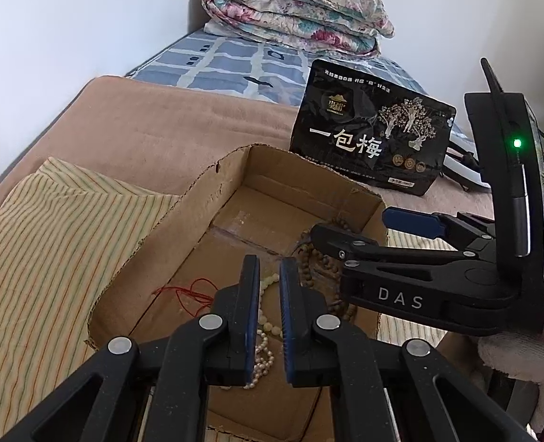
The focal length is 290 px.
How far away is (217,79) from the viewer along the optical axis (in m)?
0.599

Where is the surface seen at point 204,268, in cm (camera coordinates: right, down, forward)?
(-6.2, 4.4, 26.3)

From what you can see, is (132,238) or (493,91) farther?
(132,238)

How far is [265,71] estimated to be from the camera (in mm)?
696

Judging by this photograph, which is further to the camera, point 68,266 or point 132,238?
point 132,238

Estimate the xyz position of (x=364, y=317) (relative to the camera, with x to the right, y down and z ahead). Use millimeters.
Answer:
(73, 77, 214)

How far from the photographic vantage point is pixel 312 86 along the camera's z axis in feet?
1.185

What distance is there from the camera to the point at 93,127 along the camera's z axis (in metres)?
0.368

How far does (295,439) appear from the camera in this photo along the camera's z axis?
17.6 cm

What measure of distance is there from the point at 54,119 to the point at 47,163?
0.140 m

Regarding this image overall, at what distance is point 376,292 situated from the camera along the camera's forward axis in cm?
12.4

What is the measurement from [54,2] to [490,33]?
6.768 ft

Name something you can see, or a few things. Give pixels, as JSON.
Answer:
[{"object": "pearl strand", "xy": [262, 347]}]

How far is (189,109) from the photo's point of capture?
1.503 ft

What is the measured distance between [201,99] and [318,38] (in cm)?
72.6

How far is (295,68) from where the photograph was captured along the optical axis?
0.775m

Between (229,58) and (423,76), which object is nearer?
(229,58)

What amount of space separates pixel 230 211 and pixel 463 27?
1814 mm
